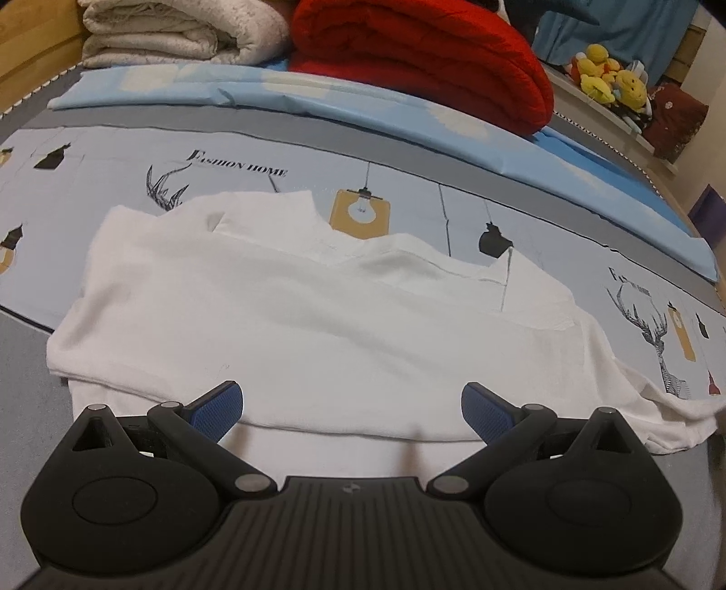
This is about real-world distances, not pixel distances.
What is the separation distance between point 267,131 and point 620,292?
552 millimetres

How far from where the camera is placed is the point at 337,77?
0.539 metres

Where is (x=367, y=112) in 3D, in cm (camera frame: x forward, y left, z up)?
(46.2, -2.1, 29.6)

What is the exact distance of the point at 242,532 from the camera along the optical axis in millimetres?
45

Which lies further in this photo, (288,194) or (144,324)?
(288,194)

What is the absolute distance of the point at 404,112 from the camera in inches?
19.40

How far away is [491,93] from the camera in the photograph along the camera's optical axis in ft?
1.747

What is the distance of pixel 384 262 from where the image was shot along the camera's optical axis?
29.6cm

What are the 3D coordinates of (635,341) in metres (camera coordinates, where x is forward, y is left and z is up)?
(0.332, -0.376, -0.050)

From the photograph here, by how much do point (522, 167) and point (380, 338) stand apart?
45.4cm

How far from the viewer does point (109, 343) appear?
0.186 m

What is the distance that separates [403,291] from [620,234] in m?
0.539

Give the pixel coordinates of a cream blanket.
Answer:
[181, 32]

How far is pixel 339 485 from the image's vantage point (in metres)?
0.060

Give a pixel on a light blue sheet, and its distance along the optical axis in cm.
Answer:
(363, 113), 45.7 cm

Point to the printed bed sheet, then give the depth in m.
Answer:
[408, 199], 0.373 m

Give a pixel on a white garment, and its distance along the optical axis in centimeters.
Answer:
(317, 312), 24.1 centimeters

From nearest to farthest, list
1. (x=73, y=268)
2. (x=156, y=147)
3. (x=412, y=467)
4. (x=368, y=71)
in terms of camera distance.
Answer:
1. (x=412, y=467)
2. (x=73, y=268)
3. (x=156, y=147)
4. (x=368, y=71)

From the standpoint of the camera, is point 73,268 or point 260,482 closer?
point 260,482

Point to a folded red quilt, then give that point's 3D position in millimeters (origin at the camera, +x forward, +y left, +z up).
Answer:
(421, 59), at (504, -128, 460)

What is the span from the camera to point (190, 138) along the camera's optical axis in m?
0.363

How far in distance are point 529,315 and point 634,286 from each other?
0.972 ft
